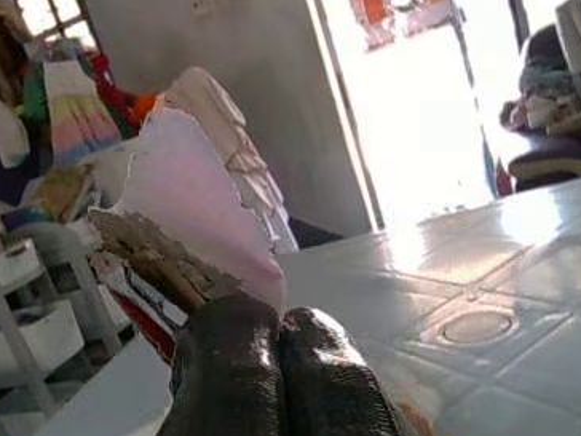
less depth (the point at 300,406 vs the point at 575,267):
point at 300,406
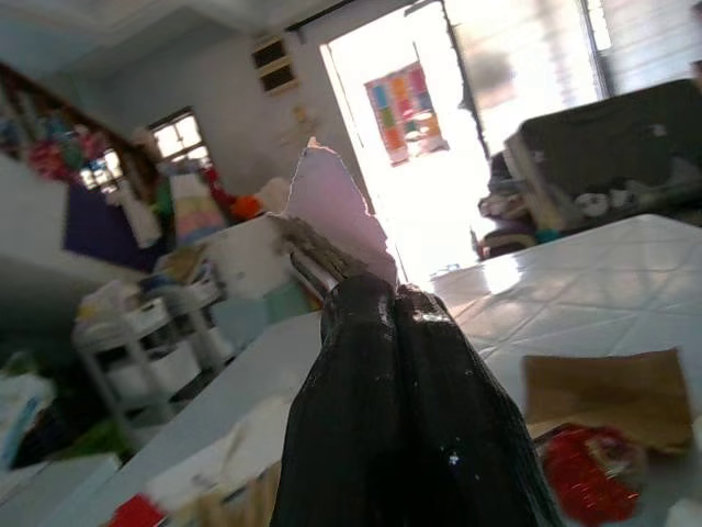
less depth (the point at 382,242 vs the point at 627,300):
point at 382,242
